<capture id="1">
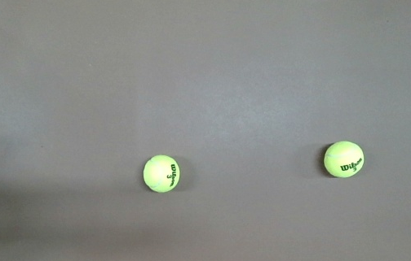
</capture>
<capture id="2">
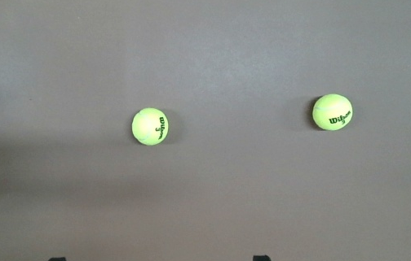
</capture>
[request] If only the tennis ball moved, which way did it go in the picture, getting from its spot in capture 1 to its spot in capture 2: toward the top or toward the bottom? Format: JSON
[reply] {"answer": "toward the top"}
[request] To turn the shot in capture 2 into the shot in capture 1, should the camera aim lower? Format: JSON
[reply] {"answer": "no"}
